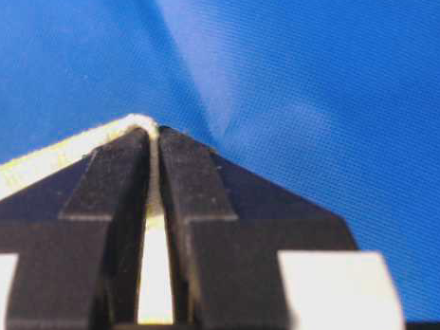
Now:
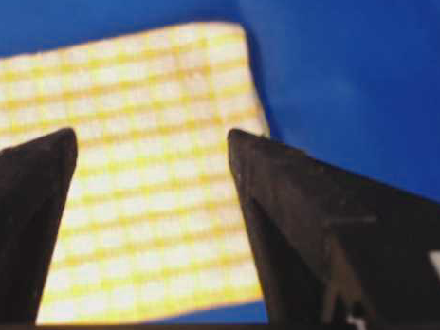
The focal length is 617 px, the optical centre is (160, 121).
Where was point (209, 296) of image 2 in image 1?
out of view
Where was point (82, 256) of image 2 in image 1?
out of view
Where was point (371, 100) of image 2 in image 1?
[350, 121]
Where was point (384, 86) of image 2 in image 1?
[366, 99]
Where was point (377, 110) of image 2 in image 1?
[360, 133]
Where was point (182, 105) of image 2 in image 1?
hidden
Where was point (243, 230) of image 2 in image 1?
hidden
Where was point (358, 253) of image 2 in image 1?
on the gripper
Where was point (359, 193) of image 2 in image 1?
on the gripper
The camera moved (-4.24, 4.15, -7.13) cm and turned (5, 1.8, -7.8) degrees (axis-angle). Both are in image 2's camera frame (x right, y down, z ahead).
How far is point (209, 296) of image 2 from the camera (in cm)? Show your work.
Same point in image 1: out of view, so can't triangulate
Depth ≈ 27.2 cm
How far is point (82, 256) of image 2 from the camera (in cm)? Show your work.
Same point in image 1: out of view, so can't triangulate
Depth ≈ 27.7 cm
